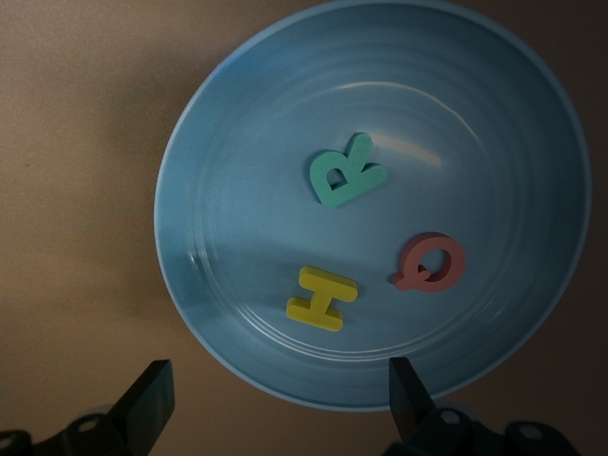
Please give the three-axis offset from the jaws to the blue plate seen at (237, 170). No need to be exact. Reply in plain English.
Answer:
Using the gripper's own axes, the move from the fingertips to the blue plate seen at (237, 170) is 2 cm to the left, 9 cm up and 2 cm forward.
